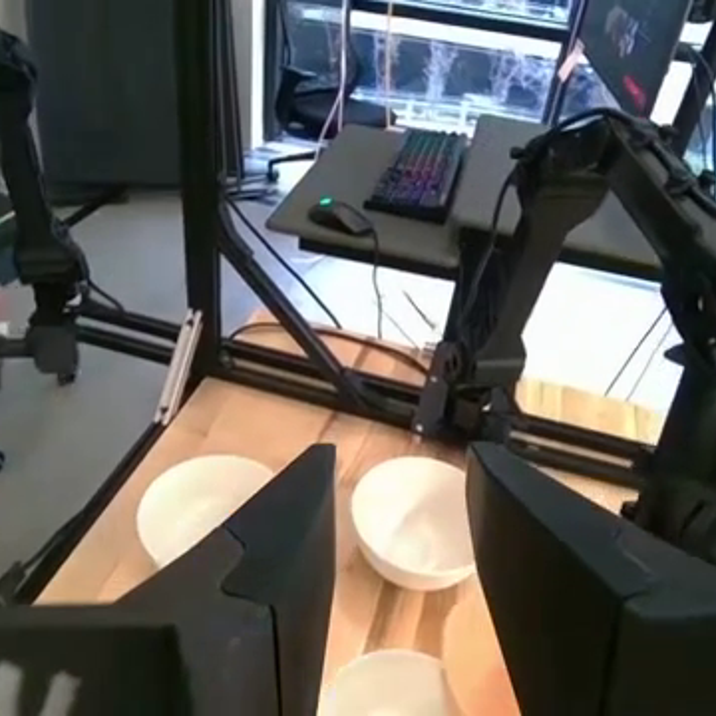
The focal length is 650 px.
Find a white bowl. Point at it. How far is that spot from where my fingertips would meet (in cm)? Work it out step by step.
Where the fingertips would meet: at (409, 468), depth ≈ 10.9 cm
White bowl: at (408, 510), depth ≈ 72.7 cm
Ahead = object depth − fingertip depth = 72.7 − 10.9 = 61.8 cm
Right of the fingertips ≈ 5.9 cm
Down from the fingertips ≈ 15.3 cm
Straight-line distance = √(ahead² + right² + down²) = √(61.8² + 5.9² + 15.3²) = 63.9 cm
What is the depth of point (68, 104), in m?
3.186
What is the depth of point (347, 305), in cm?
123.7
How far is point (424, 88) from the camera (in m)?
3.746
